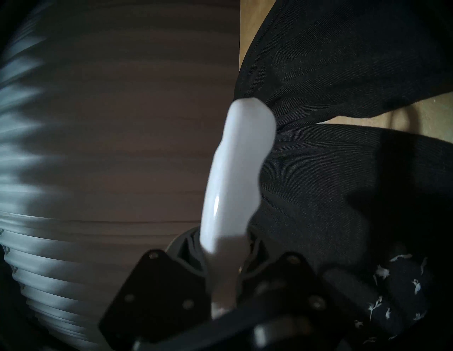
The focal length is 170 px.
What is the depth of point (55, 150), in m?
0.925
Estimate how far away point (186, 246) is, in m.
0.091
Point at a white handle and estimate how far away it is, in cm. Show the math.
Location: (233, 195)
Edge pixels: (204, 201), (254, 212)
Size in the image = √((254 - 204)² + (212 - 201)²) = 51 px
Physical size ≈ 2.6 cm
Distance = focal length · physical size / size in the image = 170 · 2.6 / 51 = 8.7 cm
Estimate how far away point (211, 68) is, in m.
0.995
